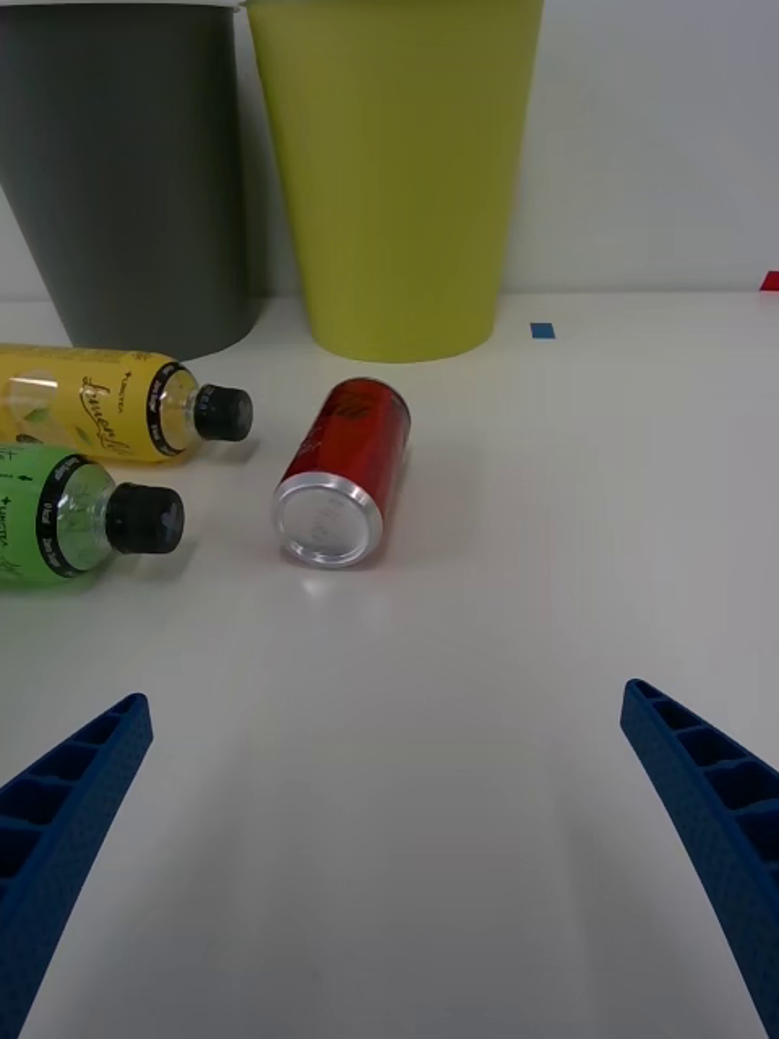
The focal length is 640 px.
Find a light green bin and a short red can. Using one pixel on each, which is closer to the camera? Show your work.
Light green bin: pixel (398, 171), depth ≈ 40.8 cm
Short red can: pixel (341, 473), depth ≈ 27.5 cm
Compare the depths: 27.5 < 40.8
Closer to the camera: short red can
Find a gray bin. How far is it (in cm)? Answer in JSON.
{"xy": [132, 171], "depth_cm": 42.5}
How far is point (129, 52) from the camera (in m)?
0.387
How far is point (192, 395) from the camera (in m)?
0.362
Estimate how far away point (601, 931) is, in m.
0.176
